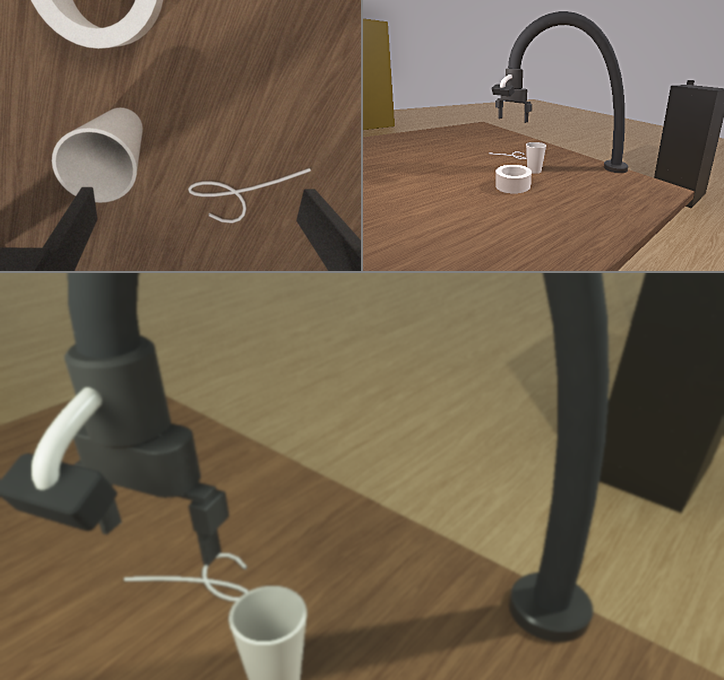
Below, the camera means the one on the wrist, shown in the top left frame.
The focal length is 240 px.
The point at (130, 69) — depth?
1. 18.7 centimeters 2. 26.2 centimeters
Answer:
2. 26.2 centimeters
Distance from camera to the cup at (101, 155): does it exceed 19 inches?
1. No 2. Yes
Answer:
1. No
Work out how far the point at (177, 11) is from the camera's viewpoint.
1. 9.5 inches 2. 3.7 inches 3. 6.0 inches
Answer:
1. 9.5 inches
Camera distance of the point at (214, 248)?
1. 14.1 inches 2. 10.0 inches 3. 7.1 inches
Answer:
1. 14.1 inches
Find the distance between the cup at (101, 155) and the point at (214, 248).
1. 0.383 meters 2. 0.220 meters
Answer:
2. 0.220 meters
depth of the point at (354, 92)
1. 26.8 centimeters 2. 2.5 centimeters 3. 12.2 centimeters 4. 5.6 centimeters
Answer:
1. 26.8 centimeters
